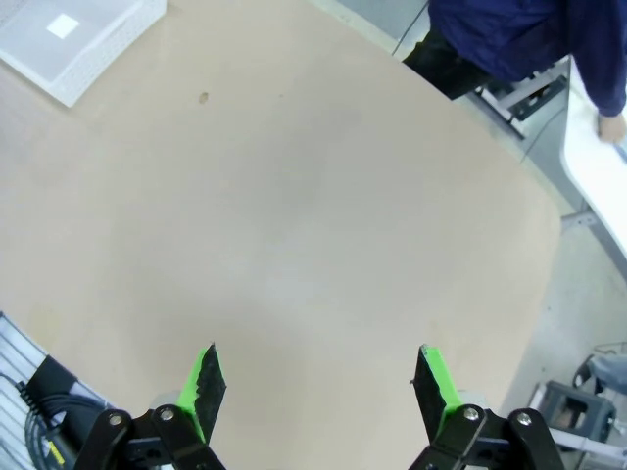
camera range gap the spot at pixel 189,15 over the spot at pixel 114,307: 6 centimetres
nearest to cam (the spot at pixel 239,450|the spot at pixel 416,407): The spot at pixel 239,450
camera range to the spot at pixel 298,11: 45 centimetres
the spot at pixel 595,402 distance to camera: 123 centimetres
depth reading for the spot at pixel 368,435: 40 centimetres
